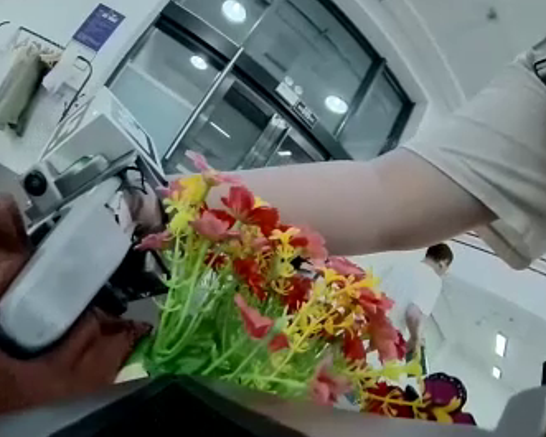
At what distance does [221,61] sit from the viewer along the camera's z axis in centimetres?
249.5

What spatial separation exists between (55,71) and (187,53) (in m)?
1.414

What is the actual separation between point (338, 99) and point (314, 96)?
0.424 m

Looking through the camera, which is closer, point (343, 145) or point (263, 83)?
point (263, 83)

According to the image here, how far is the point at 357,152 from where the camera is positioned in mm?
3701

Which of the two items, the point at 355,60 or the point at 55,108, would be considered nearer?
the point at 55,108

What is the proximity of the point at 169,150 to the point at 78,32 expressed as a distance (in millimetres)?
1413

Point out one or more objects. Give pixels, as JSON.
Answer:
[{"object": "flowers", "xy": [258, 282]}]

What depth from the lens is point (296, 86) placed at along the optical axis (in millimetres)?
2894

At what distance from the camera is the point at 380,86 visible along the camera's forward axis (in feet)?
12.506

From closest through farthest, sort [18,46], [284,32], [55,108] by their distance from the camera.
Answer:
1. [18,46]
2. [55,108]
3. [284,32]

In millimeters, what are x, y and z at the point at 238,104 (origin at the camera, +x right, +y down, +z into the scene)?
(-315, -1246, 2684)

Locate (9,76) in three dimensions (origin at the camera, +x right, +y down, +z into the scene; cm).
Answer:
(-165.0, -110.8, 98.4)

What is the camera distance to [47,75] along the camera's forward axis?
125.5 cm

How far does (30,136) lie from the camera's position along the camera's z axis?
140.1 cm

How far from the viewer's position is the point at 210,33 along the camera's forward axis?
2343mm

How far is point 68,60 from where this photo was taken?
1.347 m

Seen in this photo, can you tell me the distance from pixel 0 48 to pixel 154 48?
1469 millimetres
